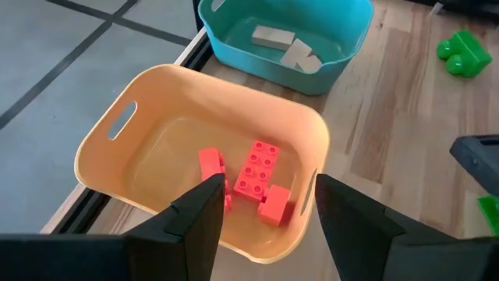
If a horizontal line swept up the image from its bottom edge, which would it touch first, the bright green block @ x=461, y=50 or the red block @ x=252, y=183? the red block
Which side of the photo is the bright green block @ x=461, y=50 on, left or right? right
Pushing the red block @ x=252, y=183 in a straight line until it touches the bright green block @ x=461, y=50: which way does the red block @ x=252, y=183 travel in the camera's view, right or left? right
